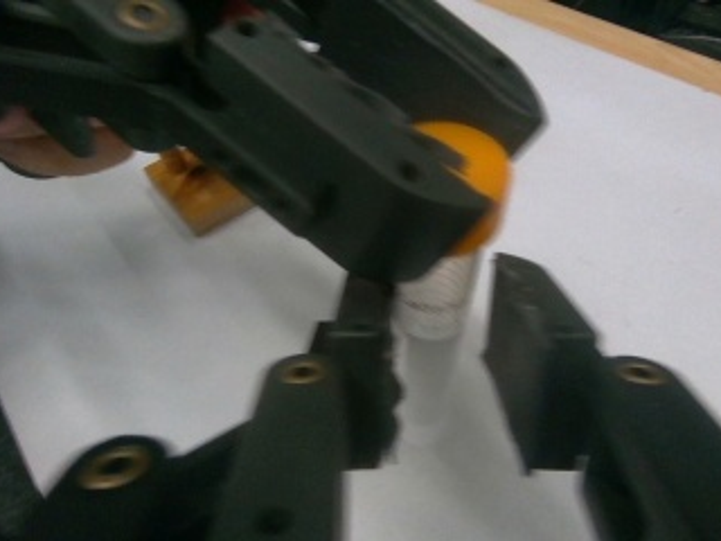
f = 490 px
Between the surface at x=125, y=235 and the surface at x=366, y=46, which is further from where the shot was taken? The surface at x=125, y=235 is more distant.
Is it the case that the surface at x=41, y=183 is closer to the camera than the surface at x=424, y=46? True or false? False
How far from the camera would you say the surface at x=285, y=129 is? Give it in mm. Roughly 61 mm.
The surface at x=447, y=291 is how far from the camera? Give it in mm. Depth: 82 mm.
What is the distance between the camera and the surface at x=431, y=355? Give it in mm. Roughly 103 mm.
